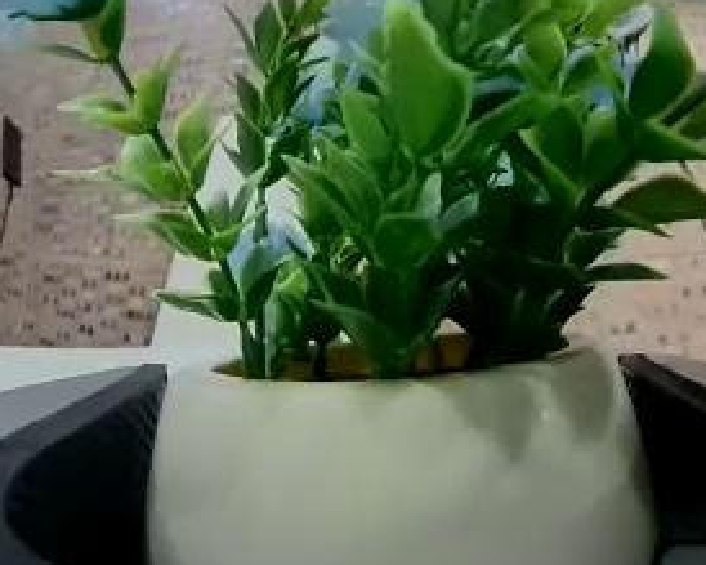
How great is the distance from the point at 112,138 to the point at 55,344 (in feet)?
4.098

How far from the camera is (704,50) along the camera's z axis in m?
1.291

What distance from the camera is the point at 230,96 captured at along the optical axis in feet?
6.299

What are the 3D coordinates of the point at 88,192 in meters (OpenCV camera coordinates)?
(-1.591, -0.457, 2.100)

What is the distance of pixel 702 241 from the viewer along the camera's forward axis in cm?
130.4

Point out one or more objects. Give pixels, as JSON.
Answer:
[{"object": "pot", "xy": [400, 553]}]

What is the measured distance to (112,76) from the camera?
2.180 metres

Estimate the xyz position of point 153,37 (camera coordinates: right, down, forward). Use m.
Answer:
(-1.391, -1.538, 2.133)

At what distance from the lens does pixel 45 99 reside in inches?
92.36

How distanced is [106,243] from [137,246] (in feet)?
0.777

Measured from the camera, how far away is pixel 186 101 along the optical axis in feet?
6.533

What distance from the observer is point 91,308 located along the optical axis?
6.588ft

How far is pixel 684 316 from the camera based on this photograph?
130.2cm
